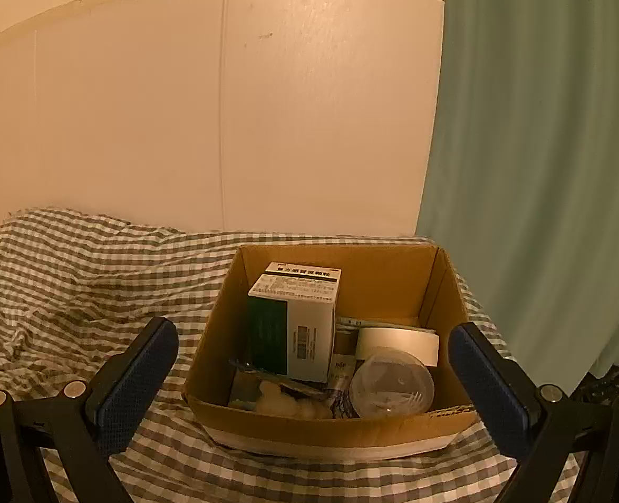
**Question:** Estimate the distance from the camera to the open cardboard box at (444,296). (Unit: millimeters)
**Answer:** That's 296 mm.

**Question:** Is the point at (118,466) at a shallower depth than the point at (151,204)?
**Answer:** yes

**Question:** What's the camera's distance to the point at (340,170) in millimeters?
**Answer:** It's roughly 466 mm from the lens.

